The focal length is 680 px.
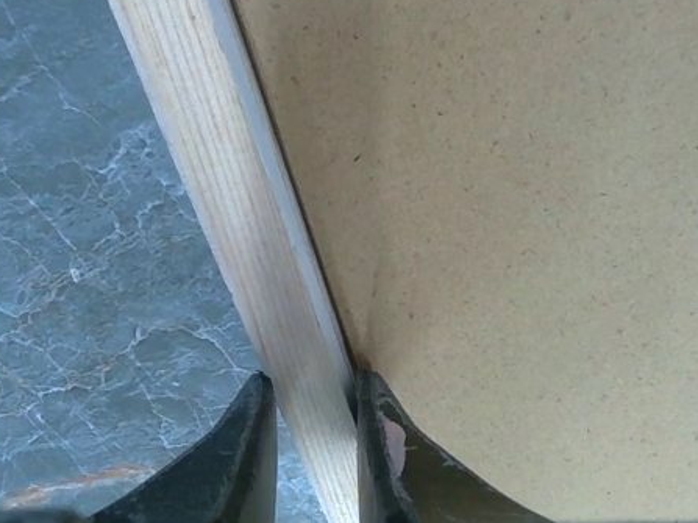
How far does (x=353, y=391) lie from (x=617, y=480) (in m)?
0.08

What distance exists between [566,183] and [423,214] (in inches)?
1.13

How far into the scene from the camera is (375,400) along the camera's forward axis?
12.5 centimetres

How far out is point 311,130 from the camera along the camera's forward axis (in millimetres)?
132

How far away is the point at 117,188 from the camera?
140 millimetres

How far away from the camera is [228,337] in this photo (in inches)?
6.23

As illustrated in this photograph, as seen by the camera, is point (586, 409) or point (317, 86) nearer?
point (317, 86)

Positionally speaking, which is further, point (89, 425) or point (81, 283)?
point (89, 425)

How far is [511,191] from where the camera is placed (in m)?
0.14

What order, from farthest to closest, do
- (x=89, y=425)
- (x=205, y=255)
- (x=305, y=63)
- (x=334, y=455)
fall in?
1. (x=89, y=425)
2. (x=205, y=255)
3. (x=305, y=63)
4. (x=334, y=455)

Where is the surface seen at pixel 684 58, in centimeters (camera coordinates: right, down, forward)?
(5.9, -3.6, 12.4)

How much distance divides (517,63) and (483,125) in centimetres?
1.3

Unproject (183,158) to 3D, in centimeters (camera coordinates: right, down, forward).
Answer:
(-3.1, -1.9, 12.6)

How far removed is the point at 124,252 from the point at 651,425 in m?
0.13

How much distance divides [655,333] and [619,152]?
0.05 meters

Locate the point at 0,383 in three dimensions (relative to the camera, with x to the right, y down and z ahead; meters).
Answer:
(-0.091, 0.032, 0.170)

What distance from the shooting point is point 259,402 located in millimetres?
130

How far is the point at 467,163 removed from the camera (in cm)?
13.6

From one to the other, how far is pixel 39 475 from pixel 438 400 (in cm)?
11.6

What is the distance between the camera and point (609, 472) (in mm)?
176

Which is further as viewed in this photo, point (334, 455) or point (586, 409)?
point (586, 409)

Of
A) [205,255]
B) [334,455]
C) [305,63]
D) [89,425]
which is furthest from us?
[89,425]

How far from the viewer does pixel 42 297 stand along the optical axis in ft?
0.51
